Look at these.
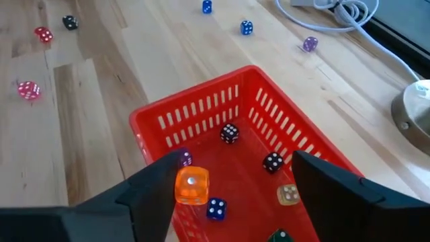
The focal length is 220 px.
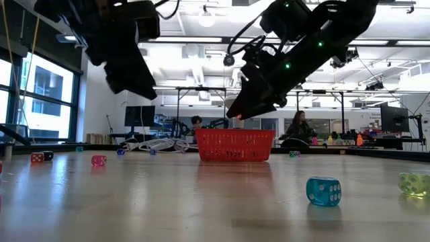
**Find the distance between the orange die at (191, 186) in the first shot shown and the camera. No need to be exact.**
Depth: 0.09 metres.

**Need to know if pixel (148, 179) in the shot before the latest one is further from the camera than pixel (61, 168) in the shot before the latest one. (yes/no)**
no

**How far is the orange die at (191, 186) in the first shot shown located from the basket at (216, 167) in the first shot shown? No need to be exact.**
0.10 metres

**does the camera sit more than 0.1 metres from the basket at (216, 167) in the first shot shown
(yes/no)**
yes

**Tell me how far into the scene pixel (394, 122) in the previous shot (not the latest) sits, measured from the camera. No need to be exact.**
0.23 metres.

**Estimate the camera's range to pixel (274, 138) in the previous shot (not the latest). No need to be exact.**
The camera is 0.20 metres from pixel (274, 138) in the previous shot (not the latest).

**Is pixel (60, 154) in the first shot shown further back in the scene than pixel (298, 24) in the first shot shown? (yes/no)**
no

